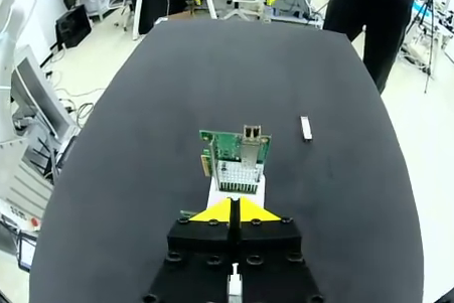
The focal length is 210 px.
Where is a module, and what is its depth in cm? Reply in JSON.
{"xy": [233, 159], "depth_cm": 21.4}
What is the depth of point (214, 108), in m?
0.407
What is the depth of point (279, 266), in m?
0.061
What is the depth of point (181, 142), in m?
0.356
